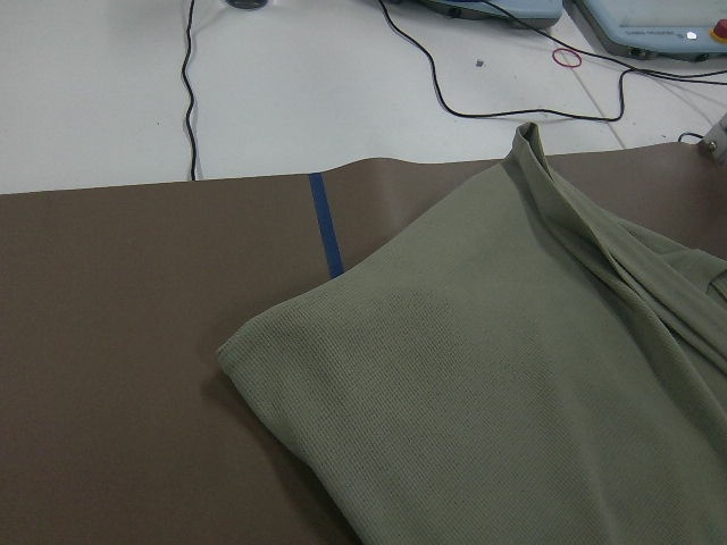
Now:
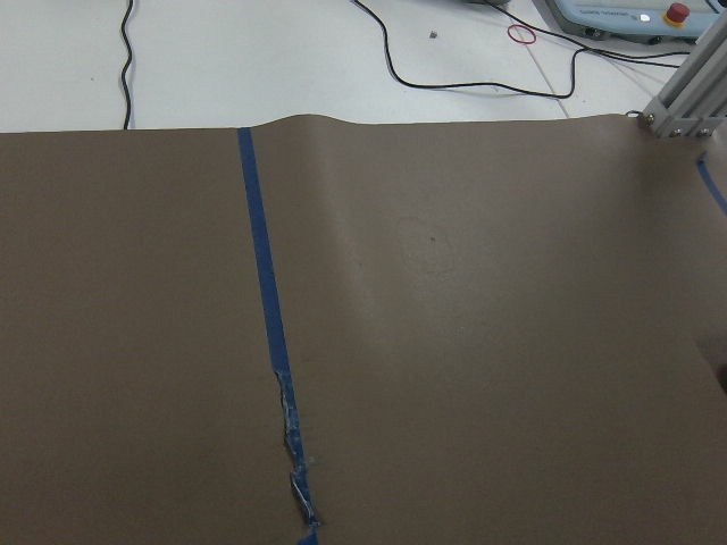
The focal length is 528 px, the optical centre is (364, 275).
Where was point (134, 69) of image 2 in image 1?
[197, 113]
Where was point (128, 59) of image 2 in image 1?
[191, 103]
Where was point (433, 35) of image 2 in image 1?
[479, 64]
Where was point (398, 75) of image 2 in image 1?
[447, 105]
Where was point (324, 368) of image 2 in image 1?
[410, 412]
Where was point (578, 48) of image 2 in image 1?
[625, 69]
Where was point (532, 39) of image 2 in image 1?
[577, 62]
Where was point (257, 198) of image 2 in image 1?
[333, 243]
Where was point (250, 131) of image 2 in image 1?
[321, 176]
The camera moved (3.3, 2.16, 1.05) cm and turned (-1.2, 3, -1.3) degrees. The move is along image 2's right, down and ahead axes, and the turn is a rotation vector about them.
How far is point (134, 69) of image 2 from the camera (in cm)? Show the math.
Same point in image 1: (197, 113)
Lens distortion: small
Without the rotation = (197, 113) rotated by (1.2, -3, 1.3) degrees = (169, 94)
Disparity in x = 169 - 134 = 35 px
Pixels from centre = 169 - 364 = -195 px
Depth = (focal length × move right - pixels from centre × move ahead) / disparity = (528 × 3.3 - (-195) × 1.05) / 35 = (1742.4 - (-204.75)) / 35 = 1947.15 / 35 = 55.6 cm
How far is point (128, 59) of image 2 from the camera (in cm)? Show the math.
Same point in image 1: (191, 103)
Lens distortion: small
Without the rotation = (191, 103) rotated by (1.2, -3, 1.3) degrees = (163, 83)
Disparity in x = 163 - 128 = 35 px
Pixels from centre = 163 - 364 = -201 px
Depth = (focal length × move right - pixels from centre × move ahead) / disparity = (528 × 3.3 - (-201) × 1.05) / 35 = (1742.4 - (-211.05)) / 35 = 1953.45 / 35 = 55.8 cm
